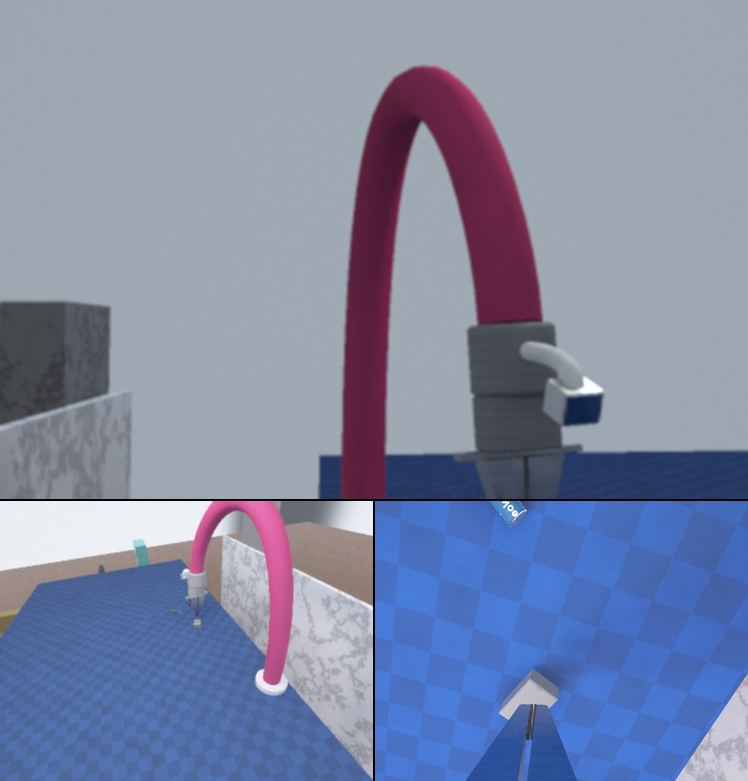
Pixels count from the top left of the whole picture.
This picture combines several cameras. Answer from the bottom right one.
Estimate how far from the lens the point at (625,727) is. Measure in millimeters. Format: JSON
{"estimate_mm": 205}

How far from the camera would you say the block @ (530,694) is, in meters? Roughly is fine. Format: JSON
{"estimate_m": 0.17}

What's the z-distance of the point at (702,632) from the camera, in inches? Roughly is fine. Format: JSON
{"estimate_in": 7}

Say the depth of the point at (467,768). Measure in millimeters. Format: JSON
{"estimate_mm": 224}

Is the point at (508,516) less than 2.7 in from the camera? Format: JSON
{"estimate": false}

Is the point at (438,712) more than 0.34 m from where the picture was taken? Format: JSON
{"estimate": false}

